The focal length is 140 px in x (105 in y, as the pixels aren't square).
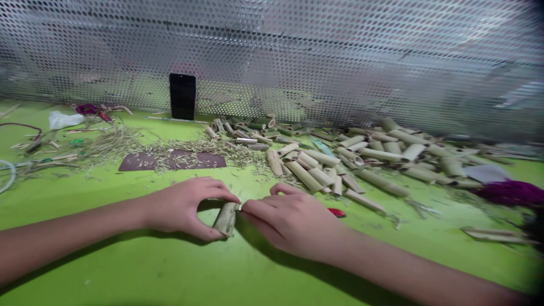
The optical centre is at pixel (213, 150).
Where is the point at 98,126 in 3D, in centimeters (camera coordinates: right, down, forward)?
(-31.6, -8.8, 37.1)

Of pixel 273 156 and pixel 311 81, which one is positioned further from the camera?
pixel 311 81

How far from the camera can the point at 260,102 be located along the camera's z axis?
43.3 centimetres

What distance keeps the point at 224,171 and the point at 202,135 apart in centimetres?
16.6

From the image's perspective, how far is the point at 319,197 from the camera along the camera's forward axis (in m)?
0.26

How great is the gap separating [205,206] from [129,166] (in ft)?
0.61

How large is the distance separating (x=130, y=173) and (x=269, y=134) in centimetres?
37.8

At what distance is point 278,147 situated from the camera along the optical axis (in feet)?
1.26

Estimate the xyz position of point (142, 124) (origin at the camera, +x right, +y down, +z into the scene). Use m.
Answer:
(-0.213, -0.103, 0.405)

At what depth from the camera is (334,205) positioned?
25.3 centimetres

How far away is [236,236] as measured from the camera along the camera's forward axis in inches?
7.70

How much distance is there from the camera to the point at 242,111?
46.7 cm

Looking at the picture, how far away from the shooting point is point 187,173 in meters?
0.28

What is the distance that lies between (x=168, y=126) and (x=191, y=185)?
0.960 feet

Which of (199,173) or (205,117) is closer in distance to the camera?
(199,173)

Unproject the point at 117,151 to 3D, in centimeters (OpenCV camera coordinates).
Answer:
(-21.5, 0.1, 30.3)

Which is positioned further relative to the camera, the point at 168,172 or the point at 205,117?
the point at 205,117

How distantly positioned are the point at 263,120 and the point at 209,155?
246 mm

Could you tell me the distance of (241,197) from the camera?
0.25 meters

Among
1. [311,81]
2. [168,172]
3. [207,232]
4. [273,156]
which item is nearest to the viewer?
[207,232]

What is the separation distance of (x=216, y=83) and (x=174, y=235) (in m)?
0.46

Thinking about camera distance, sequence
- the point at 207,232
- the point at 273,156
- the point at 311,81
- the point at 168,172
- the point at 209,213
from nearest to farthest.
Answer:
the point at 207,232 < the point at 209,213 < the point at 168,172 < the point at 273,156 < the point at 311,81

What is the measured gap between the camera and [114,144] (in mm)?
316
